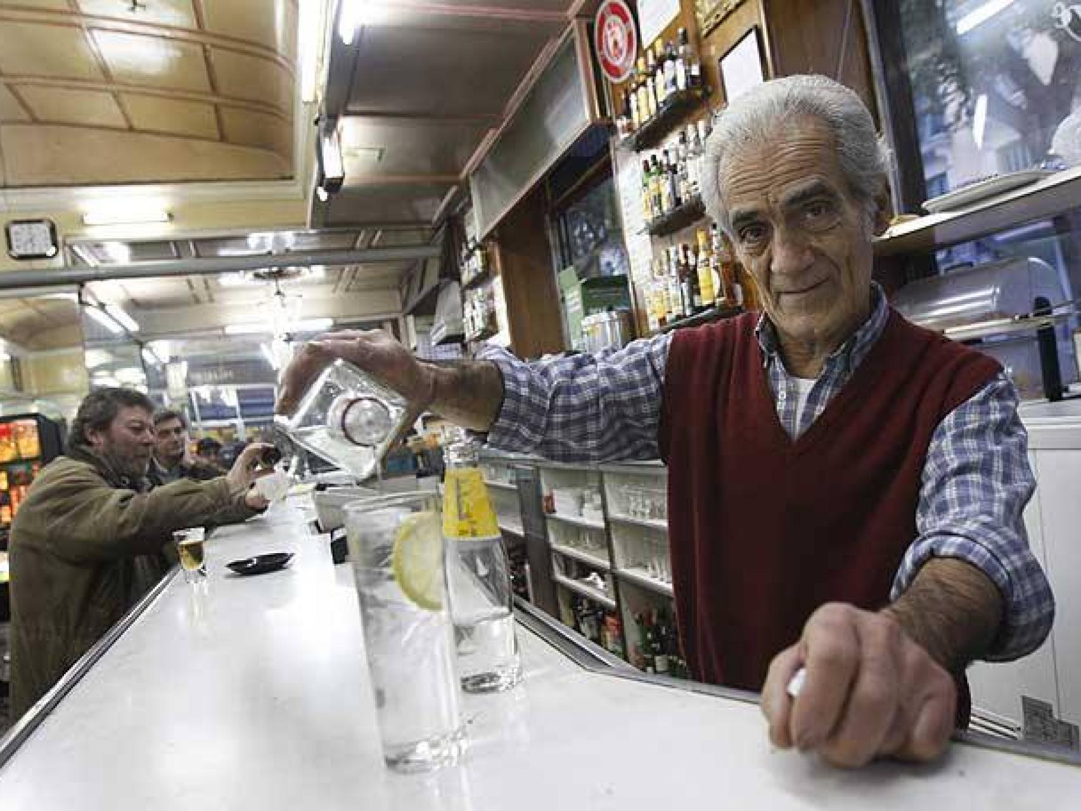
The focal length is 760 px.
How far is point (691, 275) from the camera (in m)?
2.945
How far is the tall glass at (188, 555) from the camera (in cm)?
194.3
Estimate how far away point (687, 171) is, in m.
2.881
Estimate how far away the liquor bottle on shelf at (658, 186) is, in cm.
304.3
